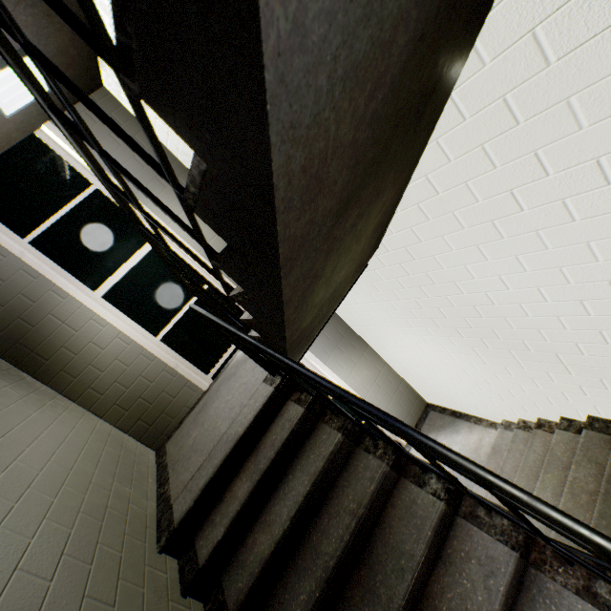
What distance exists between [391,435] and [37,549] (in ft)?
16.8

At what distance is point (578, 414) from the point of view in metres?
3.23

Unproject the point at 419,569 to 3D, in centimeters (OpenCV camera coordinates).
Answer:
(61, 140, 162)

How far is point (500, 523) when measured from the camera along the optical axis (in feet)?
5.20

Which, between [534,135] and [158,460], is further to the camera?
[158,460]

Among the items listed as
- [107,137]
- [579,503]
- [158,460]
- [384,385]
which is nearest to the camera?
[579,503]

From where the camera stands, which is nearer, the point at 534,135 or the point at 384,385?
the point at 534,135

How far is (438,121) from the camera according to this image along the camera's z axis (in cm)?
177

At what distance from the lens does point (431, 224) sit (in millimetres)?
2393

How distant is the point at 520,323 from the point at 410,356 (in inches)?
81.6

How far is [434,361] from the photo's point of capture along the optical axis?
424cm

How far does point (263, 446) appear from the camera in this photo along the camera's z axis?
94.0 inches

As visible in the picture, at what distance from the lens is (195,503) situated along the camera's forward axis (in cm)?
223

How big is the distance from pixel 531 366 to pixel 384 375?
8.37 feet

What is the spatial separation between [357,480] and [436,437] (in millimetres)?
3839

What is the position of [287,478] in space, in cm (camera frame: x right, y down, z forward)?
(-13, 125, 220)

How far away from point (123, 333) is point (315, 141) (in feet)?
12.5

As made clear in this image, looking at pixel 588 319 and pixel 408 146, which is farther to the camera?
pixel 588 319

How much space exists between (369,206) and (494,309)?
194 cm

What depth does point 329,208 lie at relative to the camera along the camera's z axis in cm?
94

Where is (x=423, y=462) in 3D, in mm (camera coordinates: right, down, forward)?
(663, 883, 1717)

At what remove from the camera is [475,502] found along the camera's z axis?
1613 mm

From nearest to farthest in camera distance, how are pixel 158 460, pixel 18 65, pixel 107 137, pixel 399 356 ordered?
pixel 18 65 < pixel 158 460 < pixel 107 137 < pixel 399 356
